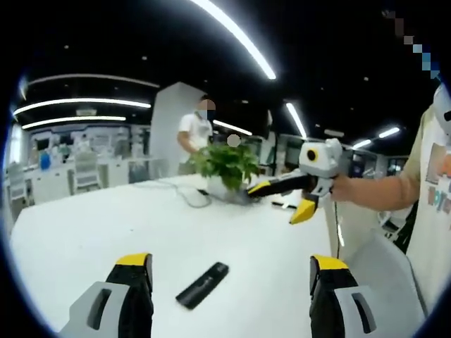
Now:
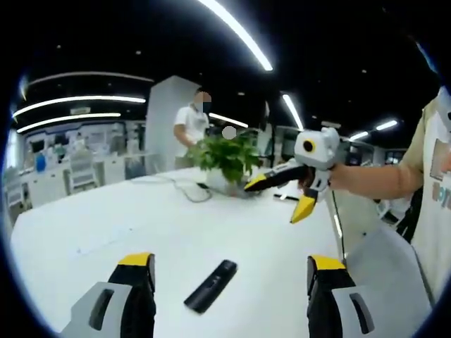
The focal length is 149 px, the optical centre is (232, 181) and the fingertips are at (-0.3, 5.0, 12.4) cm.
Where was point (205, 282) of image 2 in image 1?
[197, 281]
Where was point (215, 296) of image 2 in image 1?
[206, 295]
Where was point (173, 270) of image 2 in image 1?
[168, 269]
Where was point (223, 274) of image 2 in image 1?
[215, 275]
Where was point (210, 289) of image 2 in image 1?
[201, 288]
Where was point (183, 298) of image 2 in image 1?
[175, 294]
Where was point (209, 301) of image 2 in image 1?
[200, 298]
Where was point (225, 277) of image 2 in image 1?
[217, 278]
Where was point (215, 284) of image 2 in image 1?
[207, 283]
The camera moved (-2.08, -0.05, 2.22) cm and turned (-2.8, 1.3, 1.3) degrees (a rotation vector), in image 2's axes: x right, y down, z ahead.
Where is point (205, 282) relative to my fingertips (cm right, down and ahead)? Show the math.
Match in image 1: (197, 281)
Lens distortion: too large to triangulate
Estimated depth ≈ 24.5 cm
Right of the camera ≈ -5.4 cm
Down from the camera ≈ 20.1 cm
Offset = (right, down, depth) - fingertips = (-5.4, 20.1, 24.5) - (-0.3, 5.0, 12.4) = (-5.1, 15.1, 12.1) cm
Would the fingertips close on that exact spot? no
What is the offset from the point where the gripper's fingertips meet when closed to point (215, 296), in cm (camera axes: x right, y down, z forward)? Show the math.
Match in image 1: (206, 295)
Lens distortion: noticeable, but triangulation still works here
Without the rotation = (206, 295) rotated by (2.8, -1.3, -1.3) degrees = (206, 285)
Shift in y = 285 - 296 = -11 px
Pixels from centre = 285 - 181 = 104 px
Depth = (focal length · move down - pixels from centre · move ahead) / shift = (149 · (-0.05) - 104 · 2.22) / (-11) = (-7.45 - 230.88) / (-11) = -238.33 / (-11) = 21.7 cm
Right of the camera ≈ -3.2 cm
Down from the camera ≈ 21.7 cm
Offset = (right, down, depth) - fingertips = (-3.2, 21.7, 21.7) - (-0.3, 5.0, 12.4) = (-2.9, 16.7, 9.3) cm
Would the fingertips close on that exact spot? no
